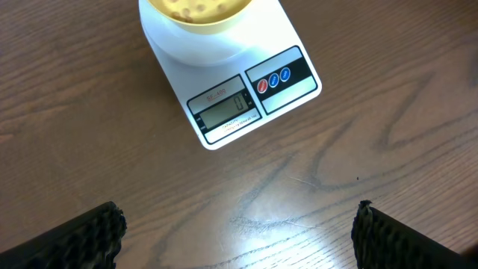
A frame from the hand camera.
To face the pale-yellow bowl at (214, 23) head-on, the hand should translate 0.9 inches to the left and 2.6 inches up.
The gripper's remaining advance to be level with the pale-yellow bowl is 6.2 inches.
Only counting the approach direction, the white scale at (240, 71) is forward of the fingertip plane by 7.9 inches.
Aligning the fingers with the white scale, as seen in the wrist camera, takes a vertical move of 0.7 inches up.
